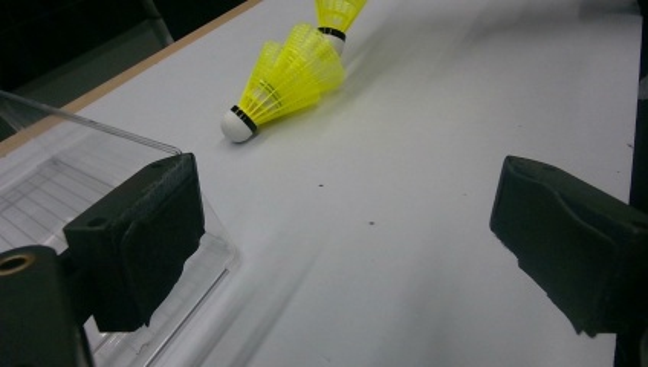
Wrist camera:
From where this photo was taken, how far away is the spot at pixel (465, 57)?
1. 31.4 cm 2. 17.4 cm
1
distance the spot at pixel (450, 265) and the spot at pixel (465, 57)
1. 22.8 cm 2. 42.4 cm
1
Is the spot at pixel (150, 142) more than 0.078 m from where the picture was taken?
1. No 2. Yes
2
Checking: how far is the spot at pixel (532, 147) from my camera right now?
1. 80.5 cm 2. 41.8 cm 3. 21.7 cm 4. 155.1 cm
3
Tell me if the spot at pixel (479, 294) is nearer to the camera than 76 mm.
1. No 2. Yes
1
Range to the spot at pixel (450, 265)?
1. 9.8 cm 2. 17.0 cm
2
